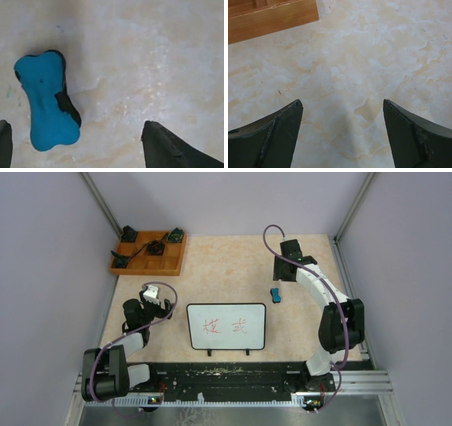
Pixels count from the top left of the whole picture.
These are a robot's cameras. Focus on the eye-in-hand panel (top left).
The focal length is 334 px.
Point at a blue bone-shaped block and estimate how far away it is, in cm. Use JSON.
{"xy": [47, 98], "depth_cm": 24.4}
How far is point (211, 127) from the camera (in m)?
0.277
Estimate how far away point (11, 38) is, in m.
0.255
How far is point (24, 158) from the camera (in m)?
0.279
